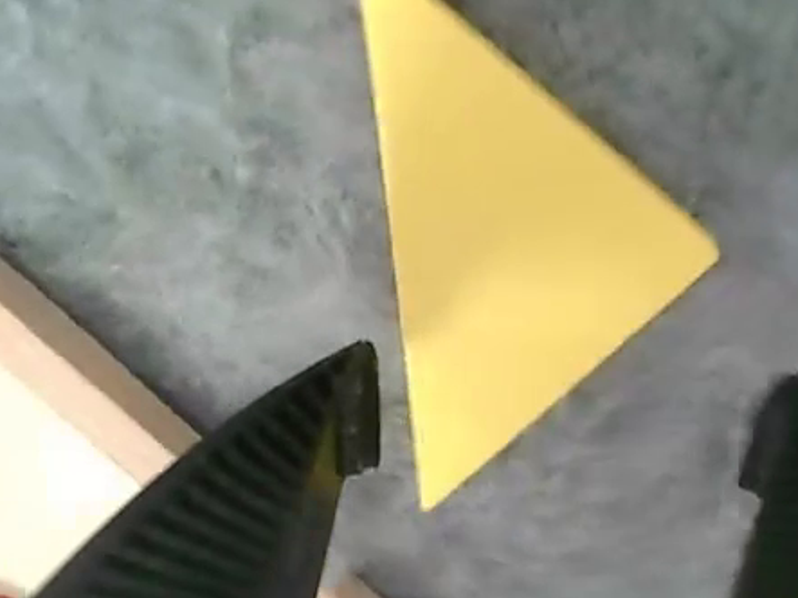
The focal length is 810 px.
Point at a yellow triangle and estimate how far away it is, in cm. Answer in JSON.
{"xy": [512, 262], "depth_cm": 12.7}
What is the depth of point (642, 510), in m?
0.158
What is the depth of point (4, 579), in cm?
16.6
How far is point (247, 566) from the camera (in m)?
0.085
